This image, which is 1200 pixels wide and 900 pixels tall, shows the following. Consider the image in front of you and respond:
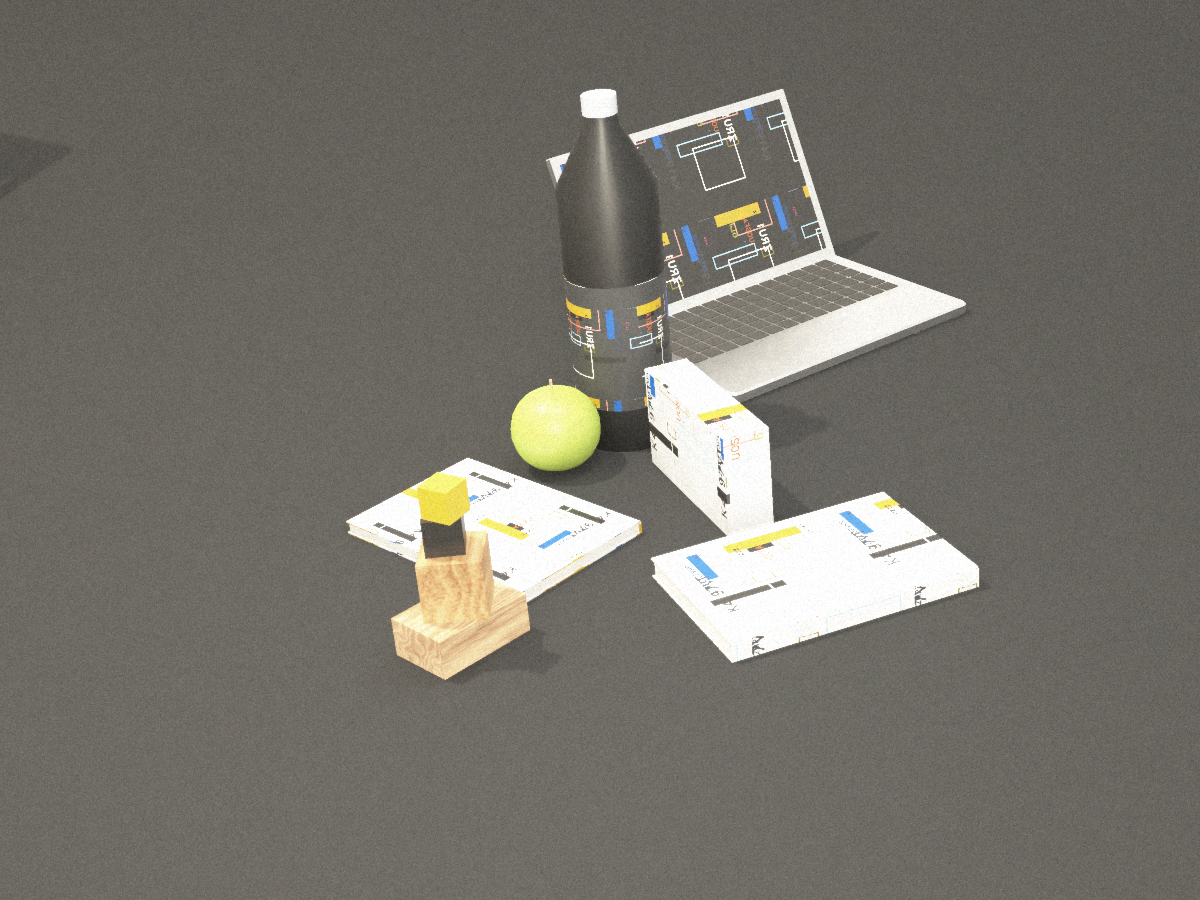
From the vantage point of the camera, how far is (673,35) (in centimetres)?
296.7

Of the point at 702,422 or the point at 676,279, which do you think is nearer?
the point at 702,422

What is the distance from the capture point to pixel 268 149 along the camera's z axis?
2604 millimetres

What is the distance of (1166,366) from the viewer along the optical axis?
1729 millimetres

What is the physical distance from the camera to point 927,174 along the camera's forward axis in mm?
2266

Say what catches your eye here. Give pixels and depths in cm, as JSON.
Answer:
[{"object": "cube", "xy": [457, 583], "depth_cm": 135.8}, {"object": "laptop", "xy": [763, 255], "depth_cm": 197.7}]

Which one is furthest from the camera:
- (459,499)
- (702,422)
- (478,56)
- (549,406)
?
(478,56)

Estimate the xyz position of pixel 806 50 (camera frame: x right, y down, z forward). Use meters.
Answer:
(0.308, -0.595, 2.817)

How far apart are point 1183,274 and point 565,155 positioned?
638 mm

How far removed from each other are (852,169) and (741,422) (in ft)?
2.932

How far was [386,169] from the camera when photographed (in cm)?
247.4

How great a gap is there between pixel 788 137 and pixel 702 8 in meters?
1.174

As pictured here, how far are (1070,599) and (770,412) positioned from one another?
0.406m

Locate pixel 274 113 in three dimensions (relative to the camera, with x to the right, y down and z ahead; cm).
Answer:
(-47.6, -49.2, 276.6)

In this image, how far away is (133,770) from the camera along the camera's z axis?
1.298 meters

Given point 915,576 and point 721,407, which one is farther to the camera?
point 721,407

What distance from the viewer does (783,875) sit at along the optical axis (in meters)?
1.139

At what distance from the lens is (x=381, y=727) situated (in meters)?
1.318
